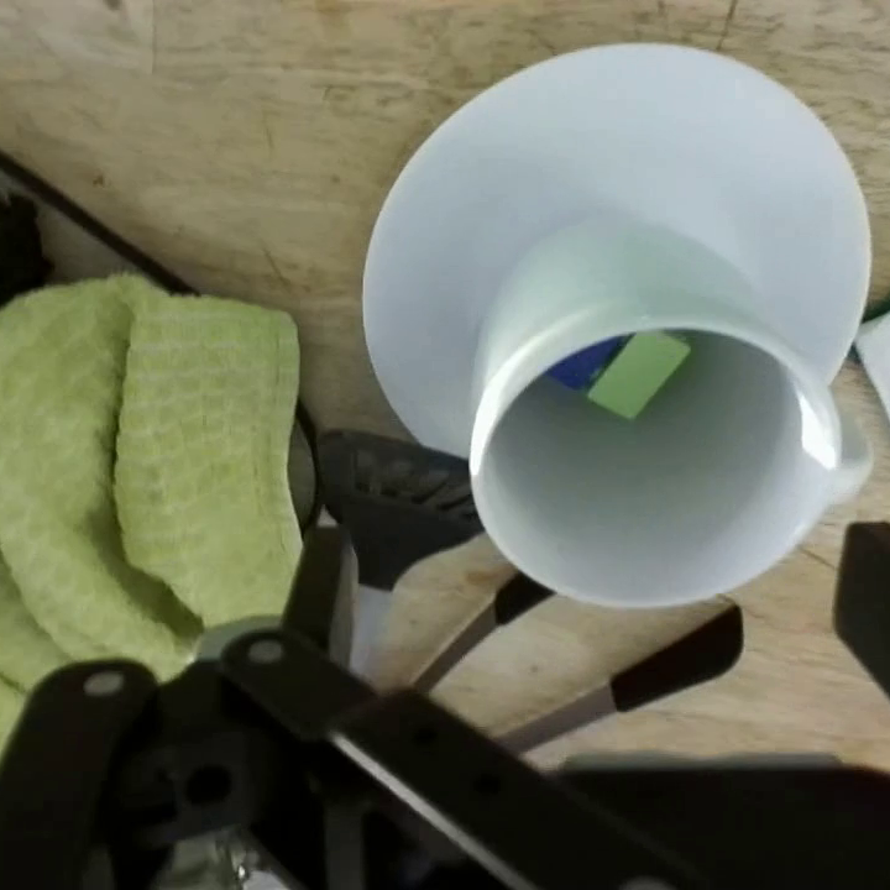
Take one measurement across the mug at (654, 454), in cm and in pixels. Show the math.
Actual size ≈ 12.3 cm
Endpoints: (514, 269), (749, 580)
Apparent size = √((749 − 514)² + (580 − 269)²) = 390 px
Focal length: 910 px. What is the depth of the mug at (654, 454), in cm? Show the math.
Distance from the camera = focal length × actual size / apparent size = 910 × 12.3 / 390 = 28.7 cm
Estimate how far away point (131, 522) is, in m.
0.329
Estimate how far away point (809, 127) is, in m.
0.272
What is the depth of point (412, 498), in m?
0.353
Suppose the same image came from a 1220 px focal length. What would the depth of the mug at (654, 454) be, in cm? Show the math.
Distance from the camera = focal length × actual size / apparent size = 1220 × 12.3 / 390 = 38.5 cm
